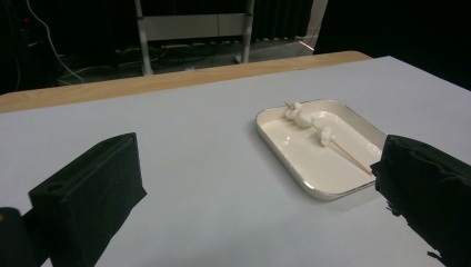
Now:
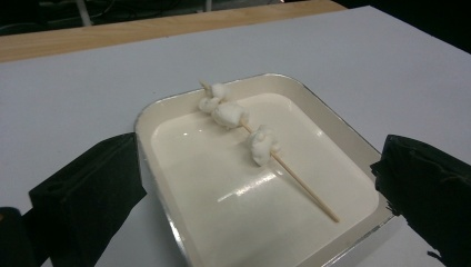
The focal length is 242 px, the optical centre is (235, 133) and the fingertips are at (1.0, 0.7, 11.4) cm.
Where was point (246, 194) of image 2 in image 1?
[319, 159]
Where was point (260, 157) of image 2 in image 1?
[325, 140]
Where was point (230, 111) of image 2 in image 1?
[306, 117]
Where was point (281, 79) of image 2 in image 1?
[331, 103]
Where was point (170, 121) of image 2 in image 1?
[270, 123]
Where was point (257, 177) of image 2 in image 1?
[323, 152]
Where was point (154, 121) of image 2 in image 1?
[264, 121]
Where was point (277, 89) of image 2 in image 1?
[328, 109]
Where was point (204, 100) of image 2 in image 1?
[289, 111]
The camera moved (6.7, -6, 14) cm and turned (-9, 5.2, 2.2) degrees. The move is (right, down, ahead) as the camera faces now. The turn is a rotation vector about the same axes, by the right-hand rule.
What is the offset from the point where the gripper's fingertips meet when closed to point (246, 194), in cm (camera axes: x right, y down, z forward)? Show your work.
In image 1: (319, 159)
Lens distortion: small
With the camera's turn undone = (319, 159) rotated by (9, -5.2, -2.2) degrees = (295, 118)
Parallax in y = 118 - 194 = -76 px
Pixels from centre = 118 - 133 = -15 px
Depth = (focal length × move down - pixels from centre × move ahead) / parallax = (242 × (-6) - (-15) × 14) / (-76) = (-1452 - (-210)) / (-76) = -1242 / (-76) = 16.3 cm
Right of the camera = (x - centre x) × depth / focal length = (246 - 235) × 16.3 / 242 = 0.7 cm
Down from the camera = (y - centre y) × depth / focal length = (194 - 133) × 16.3 / 242 = 4.1 cm
From the fingertips = (right, down, depth) - fingertips = (0.7, 4.1, 16.3) - (1.0, 0.7, 11.4) = (-0.3, 3.4, 4.9) cm
Is that point where the fingertips would close? no
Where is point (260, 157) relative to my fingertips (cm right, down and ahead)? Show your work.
In image 1: (325, 140)
Lens distortion: small
With the camera's turn undone = (325, 140) rotated by (9, -5.2, -2.2) degrees = (301, 99)
Parallax in y = 99 - 157 = -58 px
Pixels from centre = 99 - 133 = -34 px
Depth = (focal length × move down - pixels from centre × move ahead) / parallax = (242 × (-6) - (-34) × 14) / (-58) = (-1452 - (-476)) / (-58) = -976 / (-58) = 16.8 cm
Right of the camera = (x - centre x) × depth / focal length = (260 - 235) × 16.8 / 242 = 1.7 cm
Down from the camera = (y - centre y) × depth / focal length = (157 - 133) × 16.8 / 242 = 1.7 cm
From the fingertips = (right, down, depth) - fingertips = (1.7, 1.7, 16.8) - (1.0, 0.7, 11.4) = (0.7, 1.0, 5.4) cm
Is that point where the fingertips would close? no
